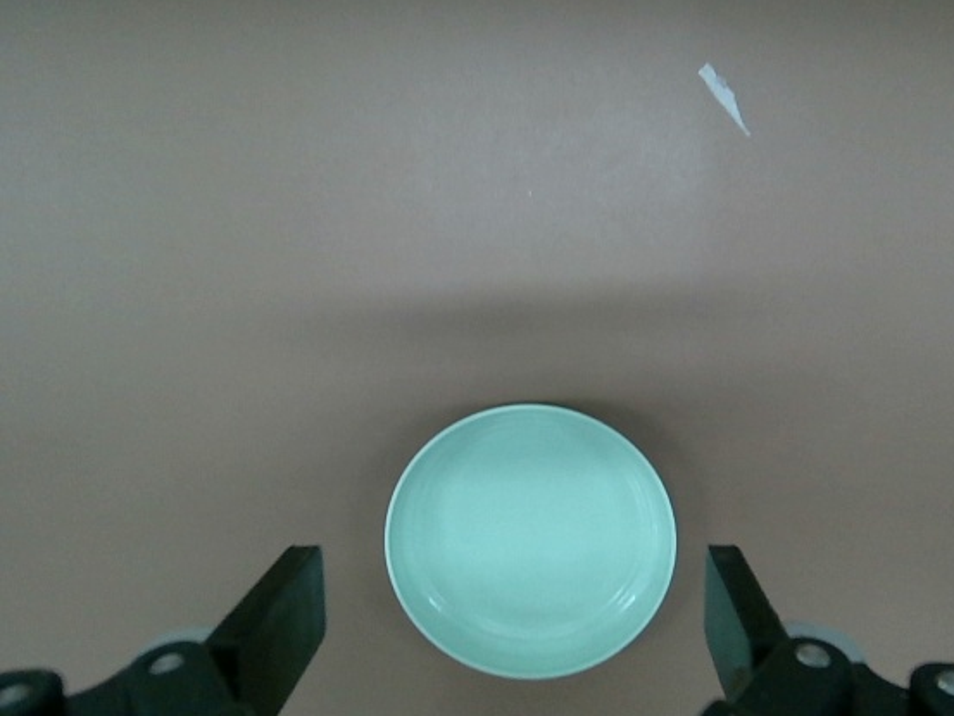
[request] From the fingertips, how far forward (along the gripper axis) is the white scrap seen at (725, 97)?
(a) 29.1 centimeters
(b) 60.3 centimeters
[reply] a
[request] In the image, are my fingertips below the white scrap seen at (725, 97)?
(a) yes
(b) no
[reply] a
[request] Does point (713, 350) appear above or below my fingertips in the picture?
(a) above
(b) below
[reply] a
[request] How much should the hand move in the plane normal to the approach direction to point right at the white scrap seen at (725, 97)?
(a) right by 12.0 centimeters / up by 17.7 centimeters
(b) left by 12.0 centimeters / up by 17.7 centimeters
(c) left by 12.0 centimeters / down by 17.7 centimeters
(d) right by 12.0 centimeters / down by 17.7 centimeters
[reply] a
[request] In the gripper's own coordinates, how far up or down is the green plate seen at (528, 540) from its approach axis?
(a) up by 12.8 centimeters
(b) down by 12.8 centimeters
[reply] b
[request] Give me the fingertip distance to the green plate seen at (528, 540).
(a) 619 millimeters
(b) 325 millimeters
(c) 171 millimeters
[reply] b
